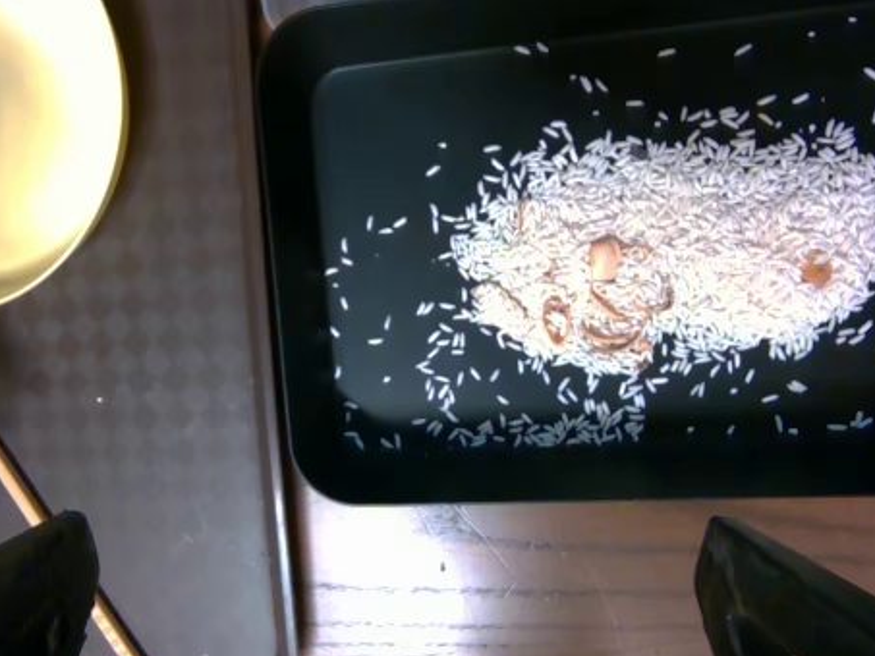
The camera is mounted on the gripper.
Q: Which one is closer to the fingertips here, the black tray at (369, 93) or the chopstick at (0, 462)?
a. the black tray
b. the chopstick
A: a
